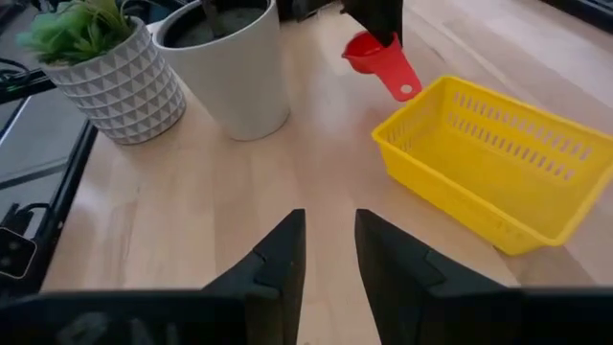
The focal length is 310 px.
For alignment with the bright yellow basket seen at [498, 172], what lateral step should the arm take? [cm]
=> Probably 17.0 cm to the right.
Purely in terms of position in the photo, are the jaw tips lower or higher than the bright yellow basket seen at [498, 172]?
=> In the photo, the jaw tips appear lower than the bright yellow basket seen at [498, 172].
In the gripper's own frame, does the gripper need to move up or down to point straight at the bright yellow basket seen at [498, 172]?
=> Shift down.
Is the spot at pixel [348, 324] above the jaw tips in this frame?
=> No.
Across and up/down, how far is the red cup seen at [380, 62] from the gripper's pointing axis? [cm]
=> Move the gripper 7.2 cm to the right and 4.7 cm up.
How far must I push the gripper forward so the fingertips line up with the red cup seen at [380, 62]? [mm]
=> Approx. 279 mm.
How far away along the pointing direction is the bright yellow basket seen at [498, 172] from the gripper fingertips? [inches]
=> 7.0 in from the fingertips.
